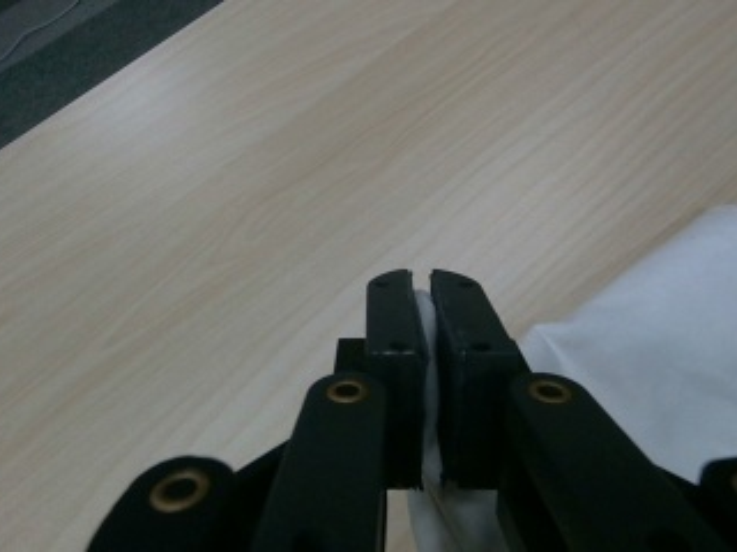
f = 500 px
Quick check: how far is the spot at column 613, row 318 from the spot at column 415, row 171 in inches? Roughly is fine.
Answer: 5
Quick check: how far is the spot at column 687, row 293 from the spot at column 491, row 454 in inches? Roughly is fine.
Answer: 9
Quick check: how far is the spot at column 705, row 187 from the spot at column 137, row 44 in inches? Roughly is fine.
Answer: 55
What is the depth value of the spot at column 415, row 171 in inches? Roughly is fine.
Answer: 12
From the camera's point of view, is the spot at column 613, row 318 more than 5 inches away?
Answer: yep
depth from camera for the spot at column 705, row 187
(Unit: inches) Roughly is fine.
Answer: 11
